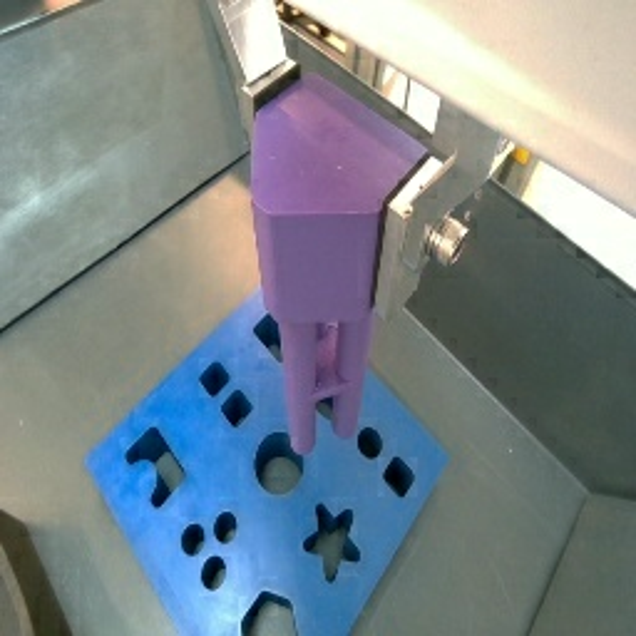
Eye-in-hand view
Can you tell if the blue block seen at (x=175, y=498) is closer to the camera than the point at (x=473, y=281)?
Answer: yes
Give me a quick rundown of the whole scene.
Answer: A gripper is holding a purple part with two round prongs pointing down. Below it, a blue plate with various shaped holes, including a star and several circles, lies on a grey surface with angled panels around it. A brown curved object shows at the lower left edge.
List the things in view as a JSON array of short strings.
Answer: ["purple part with two prongs", "metal gripper jaws", "blue plate with shaped cutouts", "grey metal surface and walls", "brown curved object"]
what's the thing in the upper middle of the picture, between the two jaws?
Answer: It's a purple angular part with two round prongs at its lower end.
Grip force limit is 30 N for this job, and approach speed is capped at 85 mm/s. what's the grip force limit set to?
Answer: 30 N
